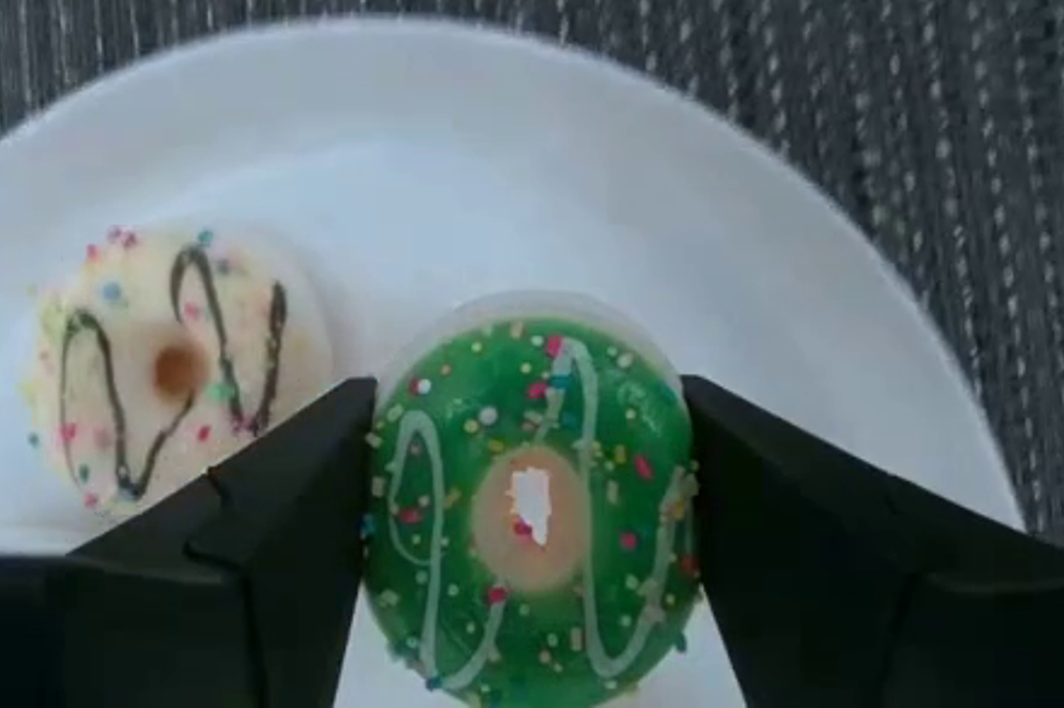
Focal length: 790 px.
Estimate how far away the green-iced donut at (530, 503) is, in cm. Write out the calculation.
True span ~ 3.6 cm
Edge pixels: (371, 512), (687, 512)
Span in the image = 687 - 371 = 316 px
Depth = focal length * true span / span in the image = 790 * 3.6 / 316 = 9.0 cm
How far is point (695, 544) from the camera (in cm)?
9.0
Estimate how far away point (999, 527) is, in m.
0.064
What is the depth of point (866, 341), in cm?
11.7
